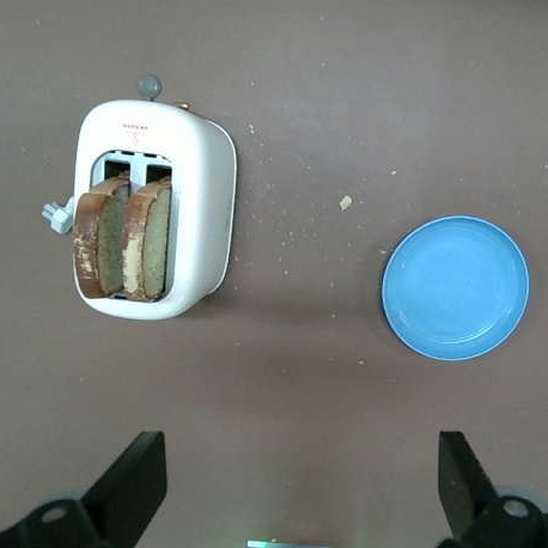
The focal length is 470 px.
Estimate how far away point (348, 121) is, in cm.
60.5
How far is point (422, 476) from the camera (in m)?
0.692
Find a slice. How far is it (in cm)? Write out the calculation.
Pixel: (146, 218)
Endpoints: (141, 301), (148, 184)
Apparent size = sqrt((148 - 141)^2 + (301 - 184)^2) = 117 px
Actual size ≈ 10.7 cm
Depth = focal length * actual size / apparent size = 470 * 10.7 / 117 = 43.0 cm
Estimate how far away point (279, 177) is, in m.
0.615
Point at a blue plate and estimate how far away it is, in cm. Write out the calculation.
Pixel: (455, 281)
Endpoints: (382, 288), (528, 288)
Apparent size = 528 - 382 = 146 px
Actual size ≈ 19.7 cm
Depth = focal length * actual size / apparent size = 470 * 19.7 / 146 = 63.4 cm
